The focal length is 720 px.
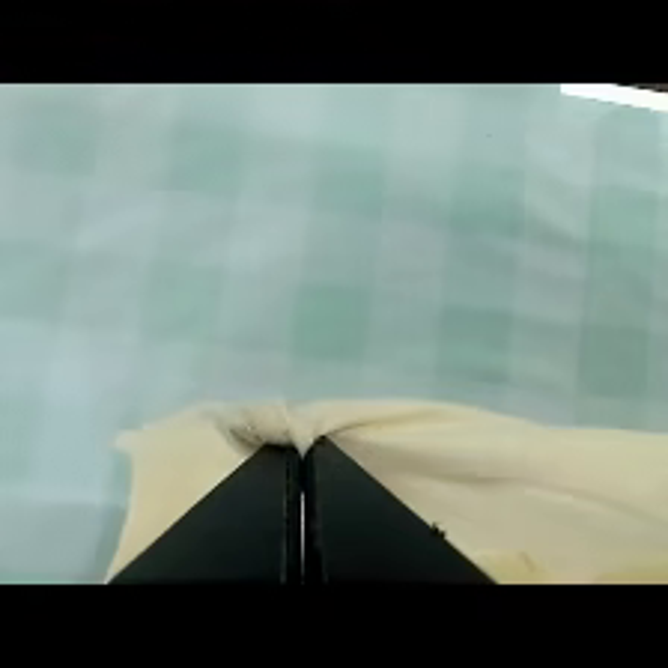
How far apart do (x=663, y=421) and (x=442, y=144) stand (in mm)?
186

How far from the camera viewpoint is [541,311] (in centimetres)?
37.5

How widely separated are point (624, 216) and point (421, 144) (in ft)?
0.38

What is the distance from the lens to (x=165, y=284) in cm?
36.1

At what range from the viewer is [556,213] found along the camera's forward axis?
0.38 metres

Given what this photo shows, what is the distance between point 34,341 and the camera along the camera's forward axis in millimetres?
352

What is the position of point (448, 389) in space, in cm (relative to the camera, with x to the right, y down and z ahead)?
(7.0, 2.2, 36.6)

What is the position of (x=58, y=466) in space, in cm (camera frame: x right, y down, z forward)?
(-12.2, 5.8, 34.4)

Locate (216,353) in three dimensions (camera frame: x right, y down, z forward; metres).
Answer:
(-0.048, 0.004, 0.358)

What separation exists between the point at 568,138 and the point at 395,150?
9.6cm

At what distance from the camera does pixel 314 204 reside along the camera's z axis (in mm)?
373

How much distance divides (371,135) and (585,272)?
0.14 meters

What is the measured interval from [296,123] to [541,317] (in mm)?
164

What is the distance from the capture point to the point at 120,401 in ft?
1.15

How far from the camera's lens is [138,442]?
34.9 centimetres

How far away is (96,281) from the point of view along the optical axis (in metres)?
0.36

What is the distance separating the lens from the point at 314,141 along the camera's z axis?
0.38 metres

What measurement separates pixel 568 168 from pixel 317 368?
175mm
